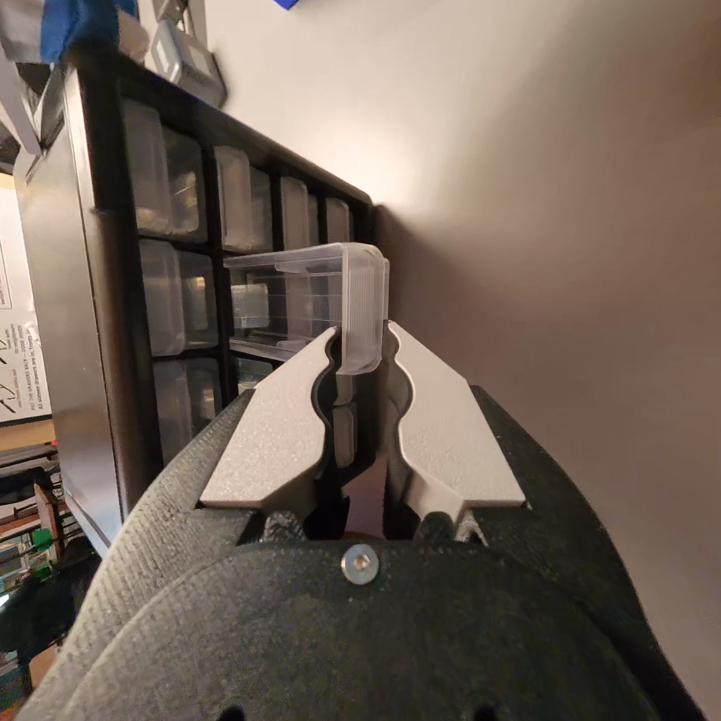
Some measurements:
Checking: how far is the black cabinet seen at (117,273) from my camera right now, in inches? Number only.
5.2
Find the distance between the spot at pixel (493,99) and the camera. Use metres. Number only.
0.221
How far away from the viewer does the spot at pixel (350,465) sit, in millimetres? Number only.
287
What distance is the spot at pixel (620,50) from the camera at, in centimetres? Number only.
18.0
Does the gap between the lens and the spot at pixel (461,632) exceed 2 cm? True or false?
True
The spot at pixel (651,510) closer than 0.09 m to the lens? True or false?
False
